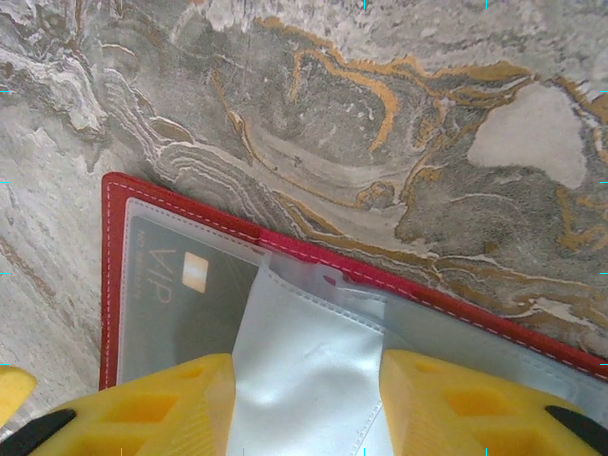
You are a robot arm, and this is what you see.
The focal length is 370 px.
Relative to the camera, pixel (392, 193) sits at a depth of 0.088 m.
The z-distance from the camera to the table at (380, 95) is 0.083 m.
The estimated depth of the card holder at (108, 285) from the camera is 0.133 m.
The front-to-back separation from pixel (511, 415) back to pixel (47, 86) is 0.069 m.
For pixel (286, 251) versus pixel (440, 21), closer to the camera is pixel (440, 21).
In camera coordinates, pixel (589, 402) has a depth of 0.079 m.
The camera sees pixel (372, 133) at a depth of 0.086 m.
